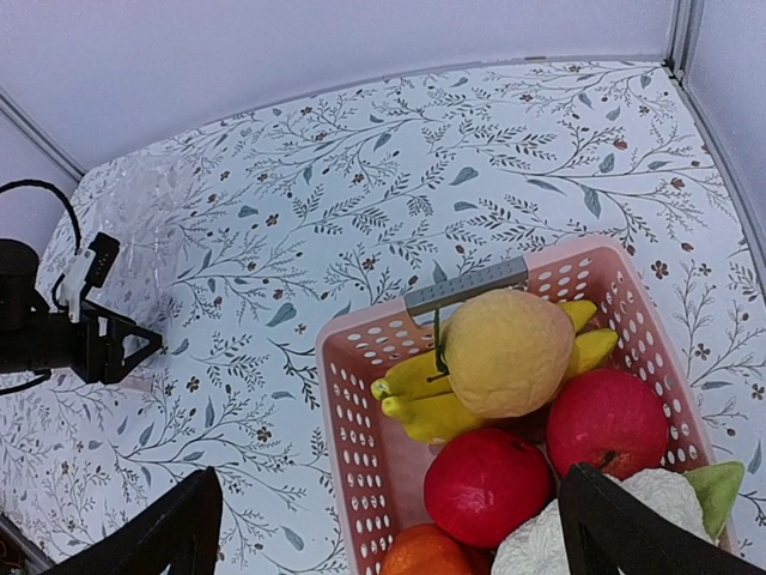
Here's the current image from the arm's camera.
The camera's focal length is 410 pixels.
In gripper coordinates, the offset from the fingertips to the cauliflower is 2.7 inches to the right, 3.7 inches down and 1.0 inches forward.
